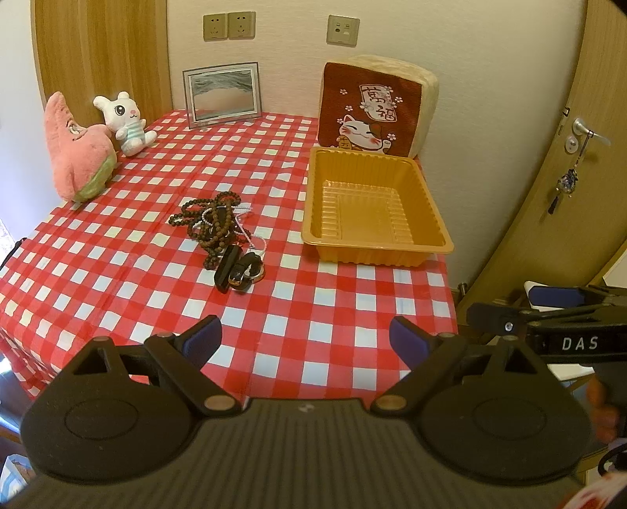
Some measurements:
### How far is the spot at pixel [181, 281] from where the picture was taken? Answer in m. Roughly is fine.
around 0.36 metres

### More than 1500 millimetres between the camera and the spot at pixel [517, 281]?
no

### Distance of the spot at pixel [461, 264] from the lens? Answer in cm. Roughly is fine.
around 109 centimetres

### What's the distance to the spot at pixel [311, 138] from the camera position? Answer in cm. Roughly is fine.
around 69 centimetres

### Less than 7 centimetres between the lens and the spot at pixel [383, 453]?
yes

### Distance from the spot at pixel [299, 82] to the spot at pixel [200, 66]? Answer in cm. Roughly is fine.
around 32 centimetres

